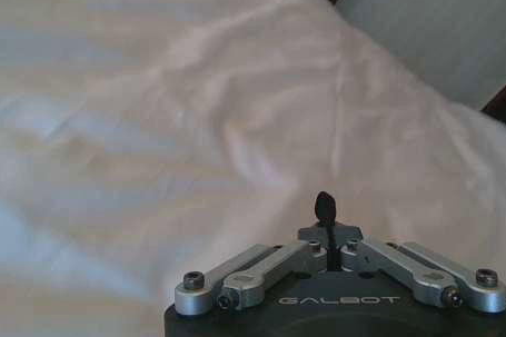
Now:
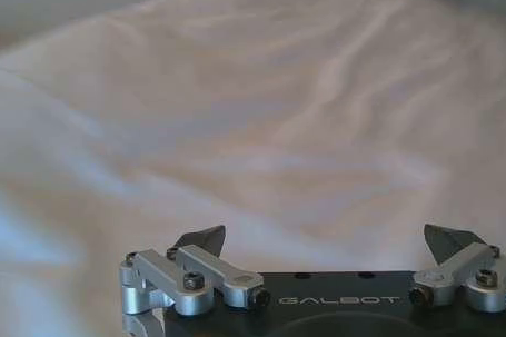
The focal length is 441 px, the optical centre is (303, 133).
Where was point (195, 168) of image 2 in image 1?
out of view
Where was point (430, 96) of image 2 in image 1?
[305, 95]
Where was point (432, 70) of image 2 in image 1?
[312, 69]
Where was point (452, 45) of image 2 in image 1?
[339, 52]
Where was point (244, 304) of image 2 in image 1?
moved
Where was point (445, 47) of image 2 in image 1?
[331, 52]
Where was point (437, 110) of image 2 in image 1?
[308, 111]
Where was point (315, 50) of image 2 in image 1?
[180, 11]
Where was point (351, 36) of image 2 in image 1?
[231, 11]
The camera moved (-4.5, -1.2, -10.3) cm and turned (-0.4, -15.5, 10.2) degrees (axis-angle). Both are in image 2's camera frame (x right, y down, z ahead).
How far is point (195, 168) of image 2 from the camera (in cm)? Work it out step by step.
Match in image 1: out of view, so can't triangulate
Estimated depth ≈ 35.2 cm
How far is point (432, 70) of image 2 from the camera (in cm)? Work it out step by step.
Match in image 1: (312, 69)
Lens distortion: small
Without the rotation = (312, 69) rotated by (0.4, 15.5, -10.2) degrees = (422, 52)
Parallax in y = 52 - 70 = -18 px
Pixels from centre = 52 - 133 = -81 px
Depth = (focal length · move down - pixels from centre · move ahead) / parallax = (441 · (-1.2) - (-81) · (-10.3)) / (-18) = (-529.2 - 834.3) / (-18) = -1363.5 / (-18) = 75.8 cm
